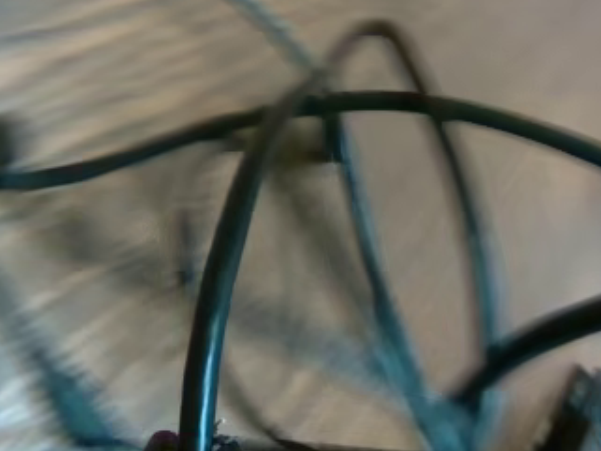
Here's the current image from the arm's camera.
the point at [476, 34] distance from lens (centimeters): 36
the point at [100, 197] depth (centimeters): 18
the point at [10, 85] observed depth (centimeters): 16
